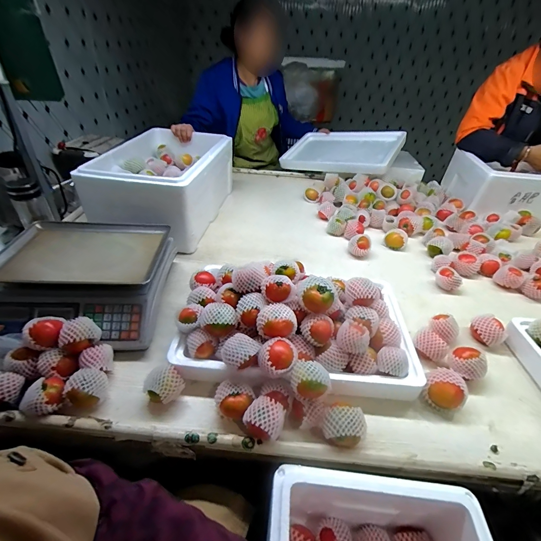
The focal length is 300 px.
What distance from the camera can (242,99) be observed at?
139.4 centimetres

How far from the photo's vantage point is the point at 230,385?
1.698 feet

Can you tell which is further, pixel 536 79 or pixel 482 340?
pixel 536 79

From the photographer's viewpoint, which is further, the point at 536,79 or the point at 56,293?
the point at 536,79

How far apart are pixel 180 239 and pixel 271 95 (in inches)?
42.42

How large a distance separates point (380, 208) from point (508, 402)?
2.529 feet

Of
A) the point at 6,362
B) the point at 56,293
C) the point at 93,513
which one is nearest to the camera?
the point at 93,513

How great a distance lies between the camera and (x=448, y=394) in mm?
532

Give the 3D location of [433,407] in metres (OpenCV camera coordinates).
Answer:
(0.296, 0.250, 0.550)

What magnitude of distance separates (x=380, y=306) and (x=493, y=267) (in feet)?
1.584

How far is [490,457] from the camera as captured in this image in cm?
48.7

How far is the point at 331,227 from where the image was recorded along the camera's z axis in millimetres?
1028

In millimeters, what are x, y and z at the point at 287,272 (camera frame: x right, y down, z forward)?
(37, 5, 644)

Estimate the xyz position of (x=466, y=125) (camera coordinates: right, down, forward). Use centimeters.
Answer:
(82.7, -61.3, 127.5)

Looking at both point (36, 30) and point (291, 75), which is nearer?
point (36, 30)

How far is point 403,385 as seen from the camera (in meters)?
0.538

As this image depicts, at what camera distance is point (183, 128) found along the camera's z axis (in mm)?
1157

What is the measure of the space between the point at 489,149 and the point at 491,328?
35.77 inches

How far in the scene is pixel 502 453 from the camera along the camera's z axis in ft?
1.625

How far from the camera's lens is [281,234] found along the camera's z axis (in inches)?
41.59

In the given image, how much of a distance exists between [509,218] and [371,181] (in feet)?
1.776

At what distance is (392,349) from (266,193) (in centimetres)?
87.9

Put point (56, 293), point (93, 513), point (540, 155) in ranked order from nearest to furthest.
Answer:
1. point (93, 513)
2. point (56, 293)
3. point (540, 155)
